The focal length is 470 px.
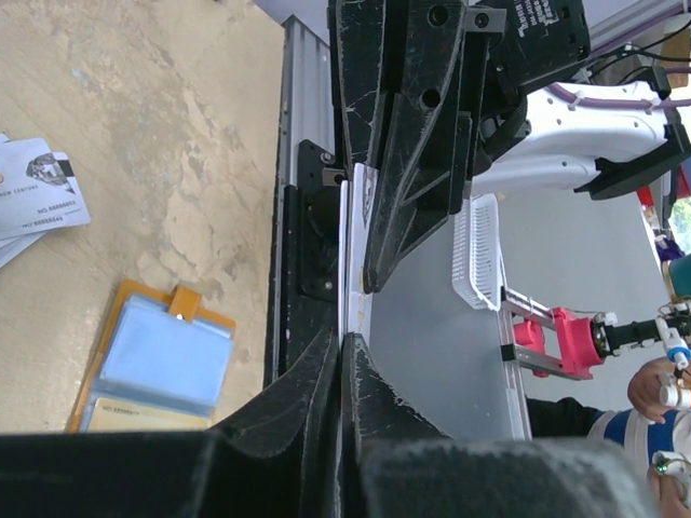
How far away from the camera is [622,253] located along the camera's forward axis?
2.323 meters

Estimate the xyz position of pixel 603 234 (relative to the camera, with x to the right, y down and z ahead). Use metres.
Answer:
(1.378, -0.130, 2.410)

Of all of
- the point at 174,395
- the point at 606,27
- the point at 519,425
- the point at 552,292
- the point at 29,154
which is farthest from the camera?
the point at 552,292

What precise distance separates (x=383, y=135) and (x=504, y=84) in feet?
0.407

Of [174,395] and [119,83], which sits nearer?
[174,395]

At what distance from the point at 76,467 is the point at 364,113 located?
0.177m

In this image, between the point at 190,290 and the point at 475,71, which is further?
the point at 190,290

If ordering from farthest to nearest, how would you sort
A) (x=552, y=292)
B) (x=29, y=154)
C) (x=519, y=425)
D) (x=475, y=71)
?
(x=552, y=292) → (x=519, y=425) → (x=29, y=154) → (x=475, y=71)

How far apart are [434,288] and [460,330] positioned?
3.49 inches

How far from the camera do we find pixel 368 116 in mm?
190

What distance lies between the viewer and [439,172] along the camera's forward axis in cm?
21.8

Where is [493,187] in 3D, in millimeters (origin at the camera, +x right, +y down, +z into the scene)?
(150, -72, 461)

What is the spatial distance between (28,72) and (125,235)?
0.137 metres

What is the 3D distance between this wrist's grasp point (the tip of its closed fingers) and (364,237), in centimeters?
4.3

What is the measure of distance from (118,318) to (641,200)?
2.658 meters

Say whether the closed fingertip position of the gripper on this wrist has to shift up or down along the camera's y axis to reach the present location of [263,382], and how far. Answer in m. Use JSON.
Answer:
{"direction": "down", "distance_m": 0.090}

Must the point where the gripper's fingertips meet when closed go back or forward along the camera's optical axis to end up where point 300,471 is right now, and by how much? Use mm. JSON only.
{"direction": "back", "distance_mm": 95}

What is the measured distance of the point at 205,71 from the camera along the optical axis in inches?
19.44

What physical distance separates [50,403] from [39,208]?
0.415ft

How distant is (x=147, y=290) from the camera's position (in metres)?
0.368

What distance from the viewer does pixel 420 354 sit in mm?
633

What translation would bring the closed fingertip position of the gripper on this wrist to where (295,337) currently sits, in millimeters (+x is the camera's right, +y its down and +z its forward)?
(-49, 54, 326)

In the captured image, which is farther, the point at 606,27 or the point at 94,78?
the point at 606,27

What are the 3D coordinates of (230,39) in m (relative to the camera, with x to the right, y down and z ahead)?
(-0.132, -0.253, 0.540)

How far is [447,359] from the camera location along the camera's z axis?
68.4cm

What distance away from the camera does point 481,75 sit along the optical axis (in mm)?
213

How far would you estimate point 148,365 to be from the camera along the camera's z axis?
0.341 meters
